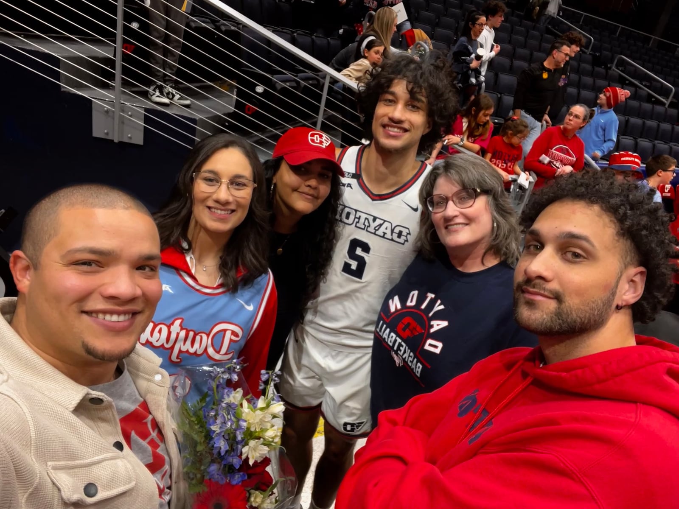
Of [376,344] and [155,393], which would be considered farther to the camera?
[376,344]

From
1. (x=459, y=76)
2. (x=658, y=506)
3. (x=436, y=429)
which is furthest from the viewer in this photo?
(x=459, y=76)

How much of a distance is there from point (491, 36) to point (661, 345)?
19.6ft

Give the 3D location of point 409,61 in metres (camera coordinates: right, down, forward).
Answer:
(0.31, -0.85, 2.28)

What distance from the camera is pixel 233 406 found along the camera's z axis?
4.04 feet

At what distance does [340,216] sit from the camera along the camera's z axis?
2.21 meters

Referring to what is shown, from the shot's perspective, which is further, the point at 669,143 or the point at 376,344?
the point at 669,143

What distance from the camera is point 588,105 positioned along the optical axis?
391 inches

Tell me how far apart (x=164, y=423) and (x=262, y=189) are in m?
0.92

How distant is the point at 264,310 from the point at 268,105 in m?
2.72

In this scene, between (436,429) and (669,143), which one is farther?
(669,143)

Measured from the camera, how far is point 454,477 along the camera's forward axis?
0.98 m

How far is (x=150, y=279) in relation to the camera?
3.87ft

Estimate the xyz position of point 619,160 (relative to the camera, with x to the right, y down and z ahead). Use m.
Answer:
(3.34, -1.13, 6.18)

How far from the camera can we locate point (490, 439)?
1017mm

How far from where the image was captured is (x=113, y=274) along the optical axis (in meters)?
1.10

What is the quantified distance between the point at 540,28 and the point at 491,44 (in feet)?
22.9

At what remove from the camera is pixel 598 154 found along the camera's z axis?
6.51 metres

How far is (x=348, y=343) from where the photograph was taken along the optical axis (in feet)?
7.38

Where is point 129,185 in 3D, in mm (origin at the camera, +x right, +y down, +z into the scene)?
(-1402, -460, 3455)

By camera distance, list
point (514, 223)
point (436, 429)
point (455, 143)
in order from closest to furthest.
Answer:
point (436, 429) < point (514, 223) < point (455, 143)

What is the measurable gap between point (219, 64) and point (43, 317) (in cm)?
384

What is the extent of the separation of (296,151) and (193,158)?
0.40m
